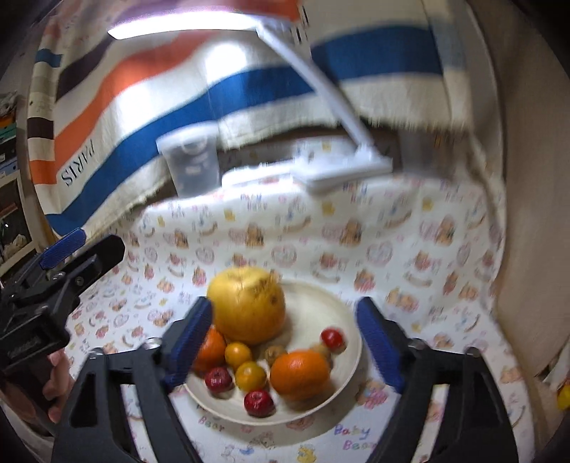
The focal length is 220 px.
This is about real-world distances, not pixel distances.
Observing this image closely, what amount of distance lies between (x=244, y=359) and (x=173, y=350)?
0.140 meters

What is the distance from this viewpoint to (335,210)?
26.3cm

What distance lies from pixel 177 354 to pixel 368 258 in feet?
0.865

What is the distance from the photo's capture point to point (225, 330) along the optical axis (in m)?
0.203

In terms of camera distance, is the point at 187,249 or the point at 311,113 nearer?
the point at 311,113

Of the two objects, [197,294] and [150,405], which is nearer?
[150,405]

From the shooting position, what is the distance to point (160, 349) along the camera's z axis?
2.61 inches

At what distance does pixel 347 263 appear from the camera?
0.291 metres

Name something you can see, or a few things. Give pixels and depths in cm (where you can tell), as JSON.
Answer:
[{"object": "cream plate", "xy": [338, 313], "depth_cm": 23.8}, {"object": "big yellow fruit", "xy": [249, 306], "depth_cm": 19.7}, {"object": "brown kiwi", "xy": [274, 353]}]

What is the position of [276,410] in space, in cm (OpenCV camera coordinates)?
(-0.7, 15.0, 14.9)

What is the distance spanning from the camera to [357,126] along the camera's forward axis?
24.8cm

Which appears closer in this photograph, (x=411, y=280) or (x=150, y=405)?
(x=150, y=405)

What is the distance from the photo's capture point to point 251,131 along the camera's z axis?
283mm

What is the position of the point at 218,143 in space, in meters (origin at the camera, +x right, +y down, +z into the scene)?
(-0.108, -0.157, 0.319)

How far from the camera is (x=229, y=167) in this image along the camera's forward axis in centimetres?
38.7

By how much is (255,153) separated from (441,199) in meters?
0.311

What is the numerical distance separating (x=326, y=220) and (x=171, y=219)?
0.780 ft

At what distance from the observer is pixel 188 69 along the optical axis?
0.262 m
